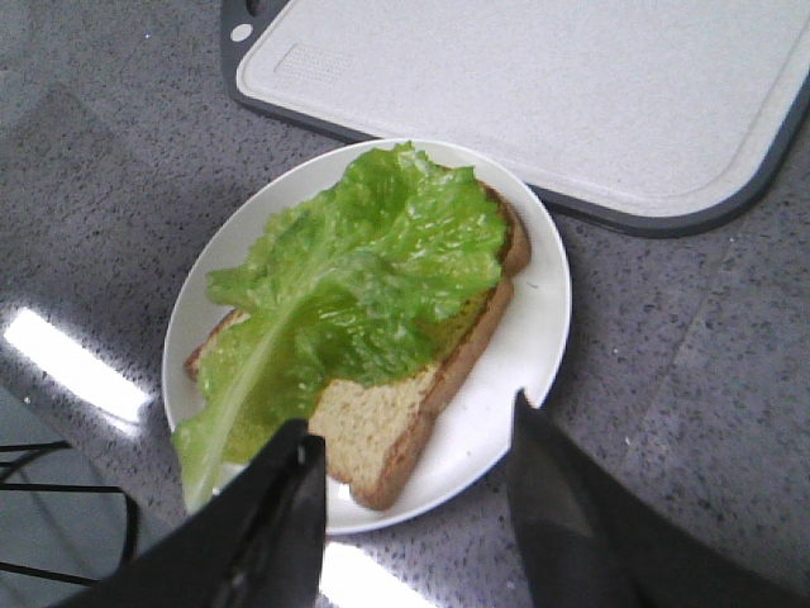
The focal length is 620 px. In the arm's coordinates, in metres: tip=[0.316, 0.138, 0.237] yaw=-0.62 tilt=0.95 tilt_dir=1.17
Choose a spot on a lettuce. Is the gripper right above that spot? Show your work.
Lettuce: at (352, 275)
Spot straight below the gripper: (524, 563)
Error right in the picture ≈ -0.044 m
Error up in the picture ≈ 0.093 m
Picture right, in the arm's axes = (cos(yaw), sin(yaw)) = (cos(-0.62), sin(-0.62)) = (0.814, -0.581)
Picture up, in the arm's axes = (-sin(yaw), cos(yaw)) = (0.581, 0.814)
Move = error right × picture right + error up × picture up = -0.044 × (0.814, -0.581) + 0.093 × (0.581, 0.814) = (0.018, 0.101) m
Target = tip + move = (0.316, 0.138) + (0.018, 0.101) = (0.334, 0.239) m
Distance to move = √(0.018² + 0.101²) = 0.103 m
Lined up (within 0.02 m)? 0.103 ≥ 0.02, so no
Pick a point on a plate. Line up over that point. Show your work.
Plate: at (522, 357)
Spot straight below the gripper: (524, 563)
Error right in the picture ≈ 0.009 m
Error up in the picture ≈ 0.072 m
Picture right, in the arm's axes = (cos(yaw), sin(yaw)) = (cos(-0.62), sin(-0.62)) = (0.814, -0.581)
Picture up, in the arm's axes = (-sin(yaw), cos(yaw)) = (0.581, 0.814)
Move = error right × picture right + error up × picture up = 0.009 × (0.814, -0.581) + 0.072 × (0.581, 0.814) = (0.049, 0.053) m
Target = tip + move = (0.316, 0.138) + (0.049, 0.053) = (0.365, 0.191) m
Distance to move = √(0.049² + 0.053²) = 0.072 m
Lined up before the move (within 0.02 m)? 0.072 ≥ 0.02, so no
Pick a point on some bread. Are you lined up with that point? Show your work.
Bread: at (375, 430)
Spot straight below the gripper: (524, 563)
Error right in the picture ≈ -0.047 m
Error up in the picture ≈ 0.045 m
Picture right, in the arm's axes = (cos(yaw), sin(yaw)) = (cos(-0.62), sin(-0.62)) = (0.814, -0.581)
Picture up, in the arm's axes = (-sin(yaw), cos(yaw)) = (0.581, 0.814)
Move = error right × picture right + error up × picture up = -0.047 × (0.814, -0.581) + 0.045 × (0.581, 0.814) = (-0.012, 0.064) m
Target = tip + move = (0.316, 0.138) + (-0.012, 0.064) = (0.304, 0.202) m
Distance to move = √((-0.012)² + 0.064²) = 0.065 m
Lined up (within 0.02 m)? 0.065 ≥ 0.02, so no
